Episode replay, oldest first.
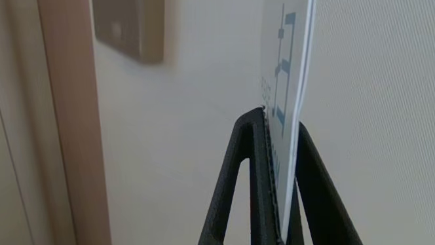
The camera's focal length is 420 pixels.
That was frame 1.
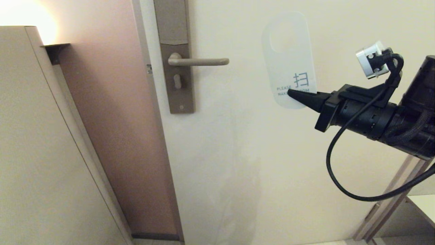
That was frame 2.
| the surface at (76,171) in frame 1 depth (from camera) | 73cm. |
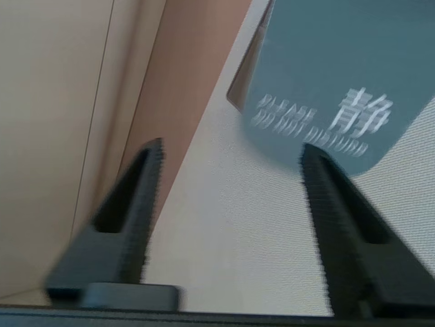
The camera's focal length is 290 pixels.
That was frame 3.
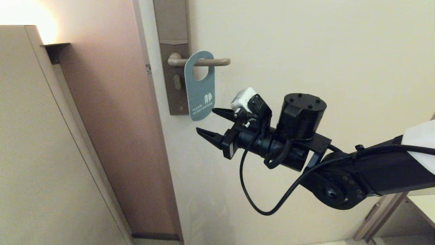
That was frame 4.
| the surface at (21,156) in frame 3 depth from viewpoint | 45cm. |
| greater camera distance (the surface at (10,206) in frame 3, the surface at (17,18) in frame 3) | The surface at (10,206) in frame 3. |
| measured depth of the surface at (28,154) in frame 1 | 68cm. |
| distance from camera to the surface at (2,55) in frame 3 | 35cm. |
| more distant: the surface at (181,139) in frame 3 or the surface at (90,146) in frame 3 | The surface at (90,146) in frame 3. |
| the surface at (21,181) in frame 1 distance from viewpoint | 69cm. |
